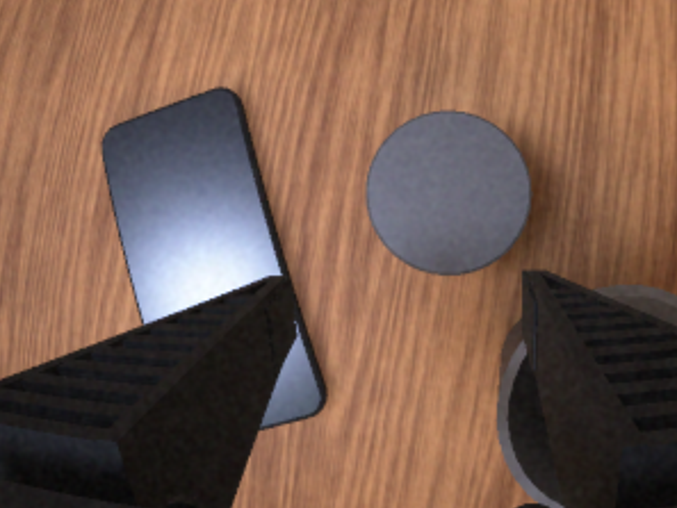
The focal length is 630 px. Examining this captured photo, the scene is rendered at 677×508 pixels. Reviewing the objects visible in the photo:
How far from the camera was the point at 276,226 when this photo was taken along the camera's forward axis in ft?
0.864

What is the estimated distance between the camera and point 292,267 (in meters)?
0.262

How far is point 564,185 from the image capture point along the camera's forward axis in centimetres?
24.6

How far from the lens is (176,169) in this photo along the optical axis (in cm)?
26.2

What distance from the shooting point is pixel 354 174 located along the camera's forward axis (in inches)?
10.19

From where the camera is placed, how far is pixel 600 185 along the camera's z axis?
0.243m

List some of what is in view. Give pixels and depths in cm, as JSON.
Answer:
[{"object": "phone", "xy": [204, 224], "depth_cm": 26.0}, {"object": "cylinder", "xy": [447, 192], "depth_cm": 20.6}]
